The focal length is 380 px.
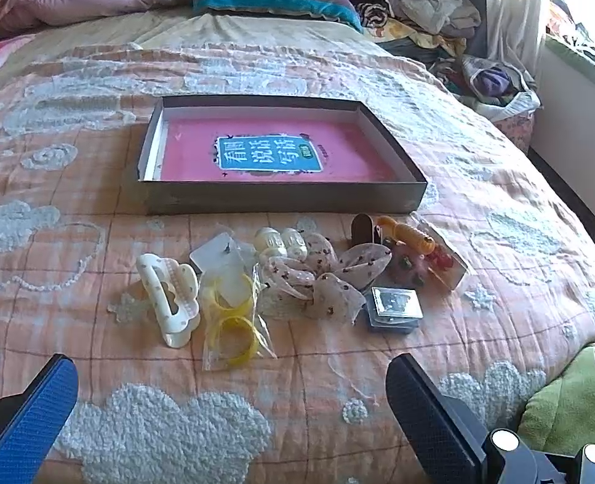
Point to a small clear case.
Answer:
(395, 308)

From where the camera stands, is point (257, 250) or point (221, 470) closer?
point (221, 470)

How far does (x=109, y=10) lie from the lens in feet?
3.528

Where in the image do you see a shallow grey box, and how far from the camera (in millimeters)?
(400,153), 460 millimeters

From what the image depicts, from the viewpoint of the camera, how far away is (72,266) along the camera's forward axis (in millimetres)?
289

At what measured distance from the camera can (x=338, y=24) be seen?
1.230 metres

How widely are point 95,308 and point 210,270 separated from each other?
0.325 feet

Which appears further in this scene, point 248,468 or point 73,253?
point 73,253

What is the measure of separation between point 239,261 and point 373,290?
11.5 cm

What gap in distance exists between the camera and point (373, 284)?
340 mm

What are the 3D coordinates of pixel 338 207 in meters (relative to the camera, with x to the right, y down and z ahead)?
(0.043, -0.036, 0.393)

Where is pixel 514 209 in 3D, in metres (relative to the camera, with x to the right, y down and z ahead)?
(0.317, -0.048, 0.483)

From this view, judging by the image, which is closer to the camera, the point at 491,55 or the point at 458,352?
the point at 458,352

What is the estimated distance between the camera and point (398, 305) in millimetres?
304

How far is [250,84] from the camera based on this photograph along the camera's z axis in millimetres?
648

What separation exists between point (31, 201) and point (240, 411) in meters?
0.316

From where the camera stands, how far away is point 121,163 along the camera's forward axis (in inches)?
16.13

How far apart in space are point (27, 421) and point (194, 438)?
0.186 meters

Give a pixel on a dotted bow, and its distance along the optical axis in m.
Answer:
(323, 279), 0.291 m

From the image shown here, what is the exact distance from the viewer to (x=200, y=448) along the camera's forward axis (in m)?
0.226

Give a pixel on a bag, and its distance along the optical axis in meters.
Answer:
(234, 322), 0.273 meters
